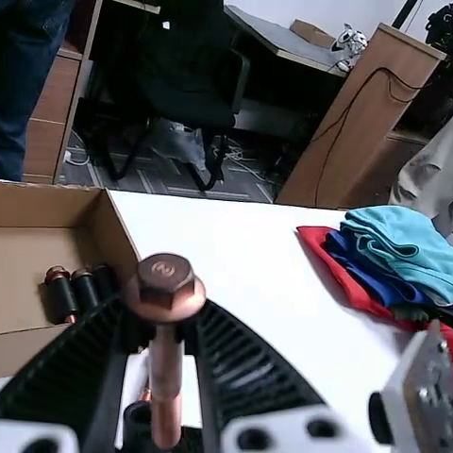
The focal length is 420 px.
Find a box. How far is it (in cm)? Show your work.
Location: (306, 30)
Opposite edges: (293, 24), (332, 44)
Span in pixels = sqrt((332 - 293)^2 + (44 - 24)^2) = 44 px
Real span: about 23.2 cm
Depth = focal length * real span / span in pixels = 420 * 23.2 / 44 = 221.5 cm
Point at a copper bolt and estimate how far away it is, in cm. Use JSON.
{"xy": [165, 294], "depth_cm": 11.1}
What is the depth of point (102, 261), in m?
0.399
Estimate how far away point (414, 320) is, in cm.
47.2
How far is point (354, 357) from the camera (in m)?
0.424
